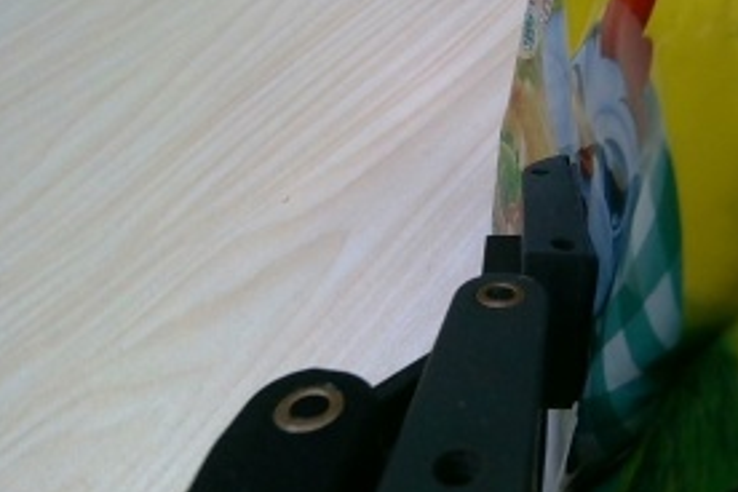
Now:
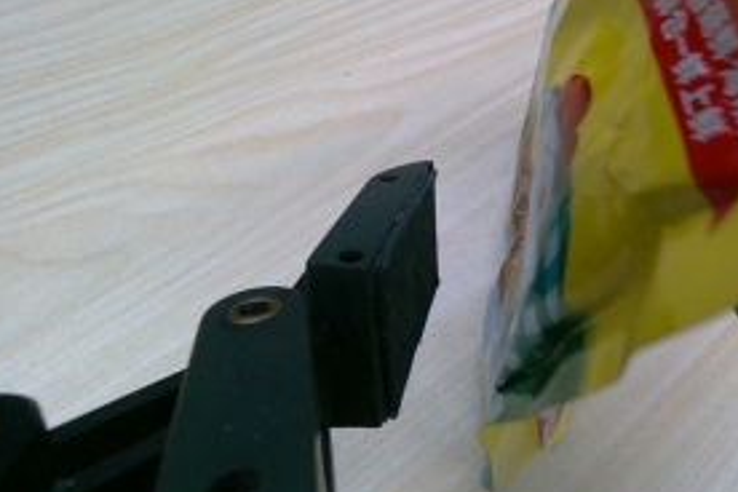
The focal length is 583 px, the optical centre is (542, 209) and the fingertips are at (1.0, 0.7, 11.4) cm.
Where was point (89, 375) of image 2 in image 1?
out of view
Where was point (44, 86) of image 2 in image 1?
out of view
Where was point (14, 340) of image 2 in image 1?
out of view
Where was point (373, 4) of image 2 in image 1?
[305, 101]
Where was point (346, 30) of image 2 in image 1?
[280, 144]
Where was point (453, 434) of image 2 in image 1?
out of view
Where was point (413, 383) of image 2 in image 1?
out of view
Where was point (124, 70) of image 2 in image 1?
[68, 261]
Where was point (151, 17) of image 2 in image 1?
[89, 189]
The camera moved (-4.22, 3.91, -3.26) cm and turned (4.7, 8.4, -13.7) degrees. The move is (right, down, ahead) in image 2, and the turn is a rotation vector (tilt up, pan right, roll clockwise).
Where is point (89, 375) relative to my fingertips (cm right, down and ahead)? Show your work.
Same point in image 1: out of view, so can't triangulate
Depth by eye ≈ 14.1 cm
Right of the camera ≈ -11.1 cm
Down from the camera ≈ 4.1 cm
Offset = (right, down, depth) − fingertips = (-11.1, 4.1, 14.1) − (1.0, 0.7, 11.4) = (-12.1, 3.4, 2.7) cm
Between the fingers? no
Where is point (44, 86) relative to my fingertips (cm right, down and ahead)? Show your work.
Same point in image 1: out of view, so can't triangulate
Depth by eye ≈ 19.1 cm
Right of the camera ≈ -16.5 cm
Down from the camera ≈ -4.1 cm
Offset = (right, down, depth) − fingertips = (-16.5, -4.1, 19.1) − (1.0, 0.7, 11.4) = (-17.5, -4.8, 7.7) cm
Between the fingers? no
